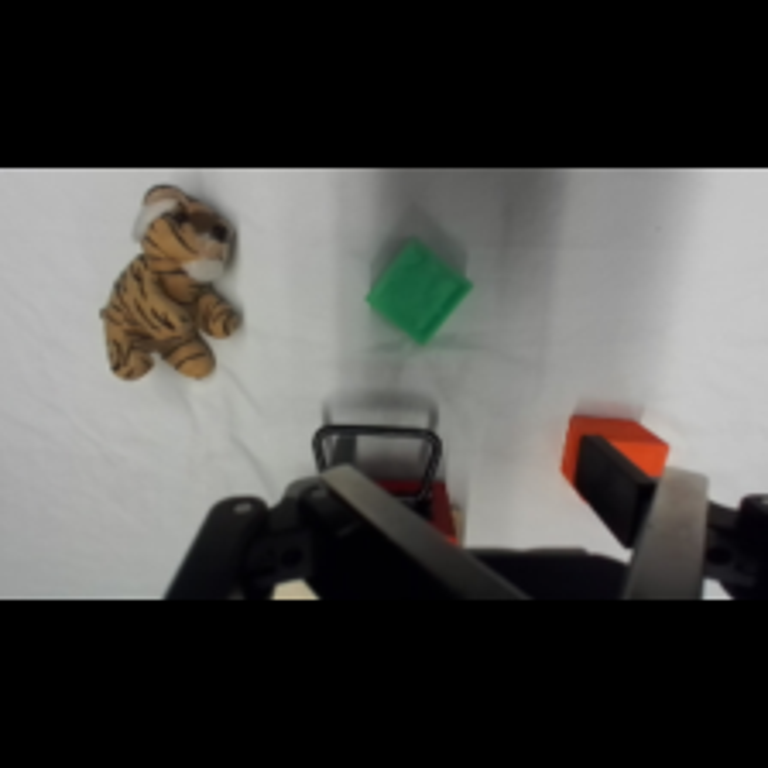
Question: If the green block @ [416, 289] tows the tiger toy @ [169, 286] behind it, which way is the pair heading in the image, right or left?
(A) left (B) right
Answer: (B) right

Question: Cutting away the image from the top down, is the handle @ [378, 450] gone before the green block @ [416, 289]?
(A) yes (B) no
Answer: (B) no

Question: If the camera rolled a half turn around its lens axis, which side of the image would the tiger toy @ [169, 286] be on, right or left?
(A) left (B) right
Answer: (B) right

